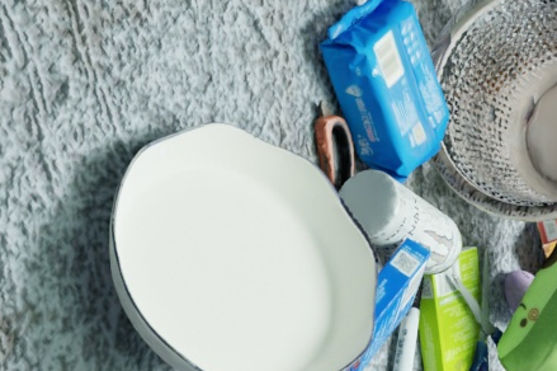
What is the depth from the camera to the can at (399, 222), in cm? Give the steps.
Opposite edges: (342, 184), (455, 264)
Physical span across the line of sight ≈ 11.8 cm
Span in pixels = √((455 - 342)² + (264 - 184)²) = 138 px
Focal length ≈ 1160 px
Distance = focal length · physical span / span in pixels = 1160 · 11.8 / 138 = 99.2 cm
